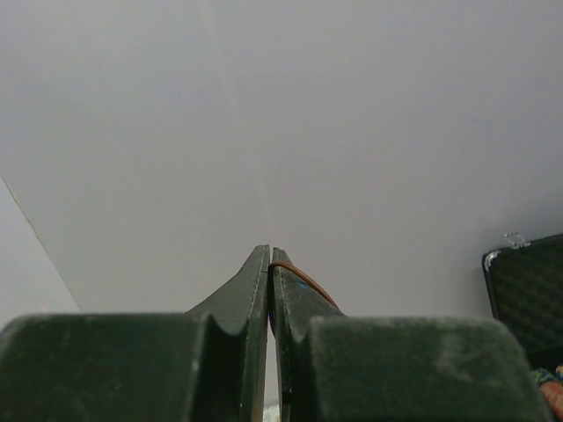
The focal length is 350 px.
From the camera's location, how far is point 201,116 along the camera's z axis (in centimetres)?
52.5

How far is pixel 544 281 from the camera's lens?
57.7cm

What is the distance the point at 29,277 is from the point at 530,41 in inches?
32.62

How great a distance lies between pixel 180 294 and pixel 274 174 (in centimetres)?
28.2

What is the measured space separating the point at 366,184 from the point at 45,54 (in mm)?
519

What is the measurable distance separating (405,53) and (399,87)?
0.157 ft

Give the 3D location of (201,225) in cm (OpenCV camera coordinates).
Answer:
(-12.3, 1.9, 58.5)

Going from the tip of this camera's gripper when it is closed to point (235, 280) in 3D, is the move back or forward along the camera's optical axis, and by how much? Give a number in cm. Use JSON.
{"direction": "back", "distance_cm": 4.7}

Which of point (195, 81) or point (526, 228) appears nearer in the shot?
point (195, 81)

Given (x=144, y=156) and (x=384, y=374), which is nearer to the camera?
(x=384, y=374)

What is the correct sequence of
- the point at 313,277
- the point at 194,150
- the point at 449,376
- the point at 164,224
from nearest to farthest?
the point at 449,376, the point at 194,150, the point at 164,224, the point at 313,277

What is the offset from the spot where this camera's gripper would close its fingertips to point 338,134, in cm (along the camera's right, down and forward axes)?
(10.1, -14.2, 39.0)

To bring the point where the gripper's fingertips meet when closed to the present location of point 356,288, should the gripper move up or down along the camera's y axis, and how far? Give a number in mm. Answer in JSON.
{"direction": "down", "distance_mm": 119}

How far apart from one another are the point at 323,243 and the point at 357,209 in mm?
83

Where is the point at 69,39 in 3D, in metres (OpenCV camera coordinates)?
(-0.290, -0.248, 0.483)

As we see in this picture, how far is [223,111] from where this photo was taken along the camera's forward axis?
0.523 metres

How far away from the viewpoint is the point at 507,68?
0.508m

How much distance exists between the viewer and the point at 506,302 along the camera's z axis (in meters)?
0.586

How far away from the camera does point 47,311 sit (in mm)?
549

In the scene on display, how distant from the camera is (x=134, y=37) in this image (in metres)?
0.485

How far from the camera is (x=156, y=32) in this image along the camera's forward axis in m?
0.484

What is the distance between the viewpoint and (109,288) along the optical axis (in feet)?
2.039

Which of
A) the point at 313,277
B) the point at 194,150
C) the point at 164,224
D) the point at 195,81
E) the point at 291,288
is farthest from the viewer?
the point at 313,277

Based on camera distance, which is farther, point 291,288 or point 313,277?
point 313,277

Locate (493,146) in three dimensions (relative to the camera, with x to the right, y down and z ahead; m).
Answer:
(0.353, -0.109, 0.549)

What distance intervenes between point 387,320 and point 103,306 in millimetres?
701

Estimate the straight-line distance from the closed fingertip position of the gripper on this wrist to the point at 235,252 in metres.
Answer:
0.462
